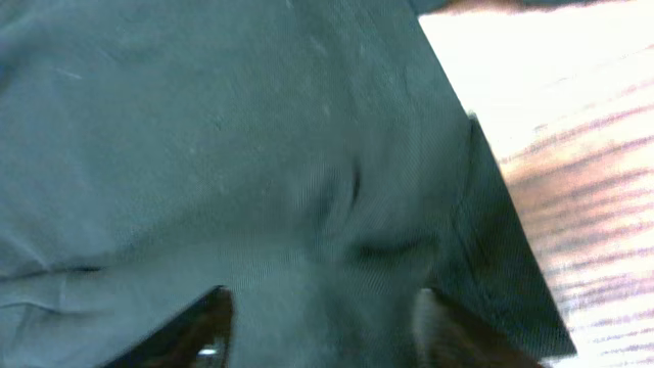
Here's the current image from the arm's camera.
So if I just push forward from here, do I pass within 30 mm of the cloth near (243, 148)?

No

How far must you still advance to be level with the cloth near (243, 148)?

Approx. 7.6 cm.

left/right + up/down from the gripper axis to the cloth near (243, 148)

3.8 cm to the left and 2.1 cm up.

